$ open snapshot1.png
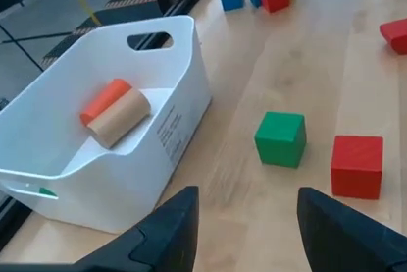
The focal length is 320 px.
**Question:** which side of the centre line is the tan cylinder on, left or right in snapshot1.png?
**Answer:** left

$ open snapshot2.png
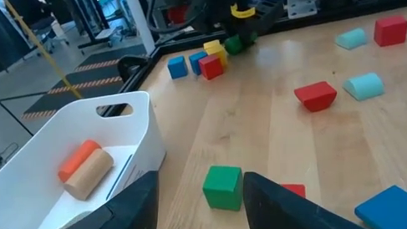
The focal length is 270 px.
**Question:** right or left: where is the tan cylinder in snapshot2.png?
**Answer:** left

